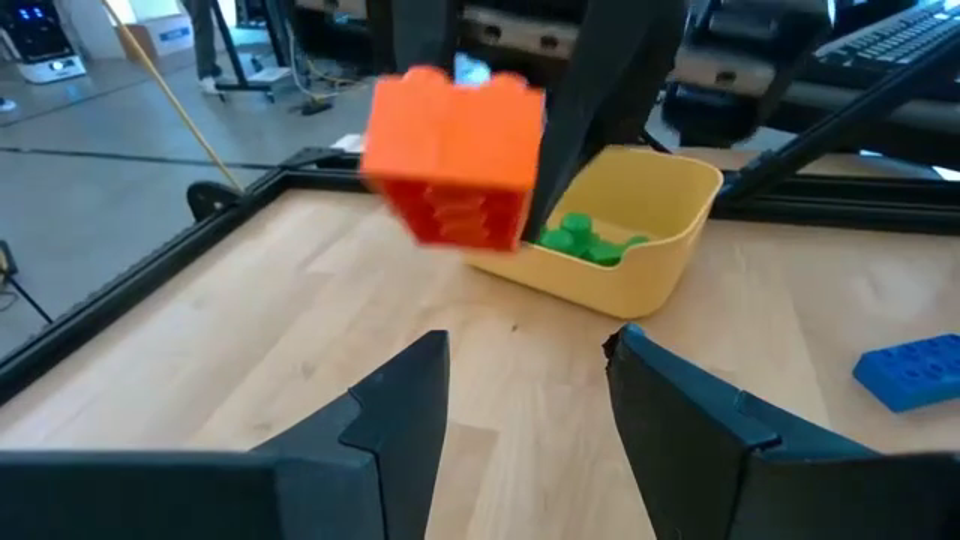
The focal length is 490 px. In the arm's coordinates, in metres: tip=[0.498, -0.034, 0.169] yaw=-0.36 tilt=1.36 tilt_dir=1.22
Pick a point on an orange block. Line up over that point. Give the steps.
Orange block: pixel (453, 159)
Spot straight below the gripper: (529, 359)
Gap right in the picture ~ -0.013 m
Gap up in the picture ~ 0.005 m
Picture right, in the arm's axes = (cos(yaw), sin(yaw)) = (cos(-0.36), sin(-0.36)) = (0.936, -0.352)
Picture up, in the arm's axes = (-sin(yaw), cos(yaw)) = (0.352, 0.936)
Move = gap right * picture right + gap up * picture up = -0.013 * (0.936, -0.352) + 0.005 * (0.352, 0.936) = (-0.010, 0.009) m
New position = tip + move = (0.498, -0.034) + (-0.010, 0.009) = (0.488, -0.025) m
Length of the move = sqrt((-0.010)**2 + 0.009**2) = 0.013 m
Lined up to begin with (within 0.02 m)? 0.013 < 0.02, so yes
